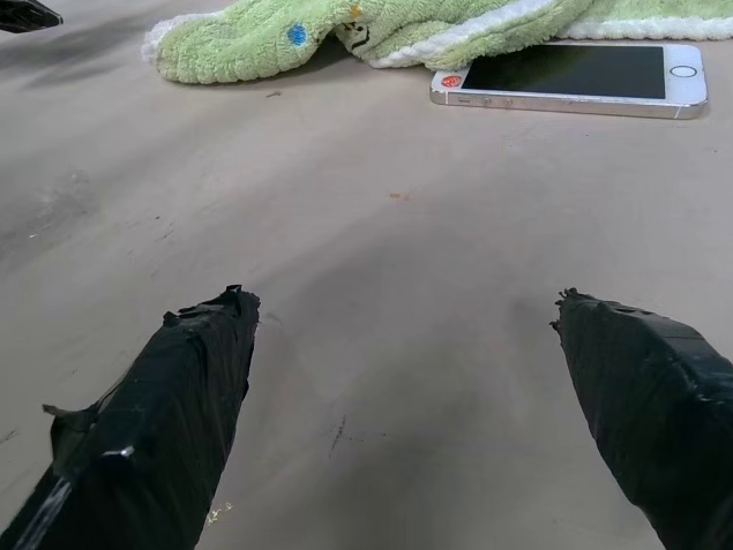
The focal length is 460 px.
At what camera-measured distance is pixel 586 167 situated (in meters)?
0.173

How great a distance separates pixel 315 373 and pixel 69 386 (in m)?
0.078

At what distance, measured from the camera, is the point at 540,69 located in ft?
0.718

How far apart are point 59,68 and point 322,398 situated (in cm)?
33.0

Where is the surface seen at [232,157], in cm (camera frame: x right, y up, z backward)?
(-6.2, 5.5, -21.1)

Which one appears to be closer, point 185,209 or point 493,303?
point 493,303

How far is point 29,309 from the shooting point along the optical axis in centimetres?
16.3

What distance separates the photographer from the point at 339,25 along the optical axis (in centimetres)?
24.5

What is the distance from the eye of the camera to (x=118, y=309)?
15.7 cm

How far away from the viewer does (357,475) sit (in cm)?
11.1

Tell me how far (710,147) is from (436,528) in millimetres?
173

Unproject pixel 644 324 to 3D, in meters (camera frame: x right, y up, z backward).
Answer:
(0.046, -0.008, -0.075)

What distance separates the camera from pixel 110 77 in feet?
0.949

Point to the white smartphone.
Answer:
(575, 78)

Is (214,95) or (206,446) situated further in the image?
(214,95)

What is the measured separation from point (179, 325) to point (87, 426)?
0.90 inches

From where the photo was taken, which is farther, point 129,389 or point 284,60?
point 284,60

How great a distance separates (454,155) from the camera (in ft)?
0.627
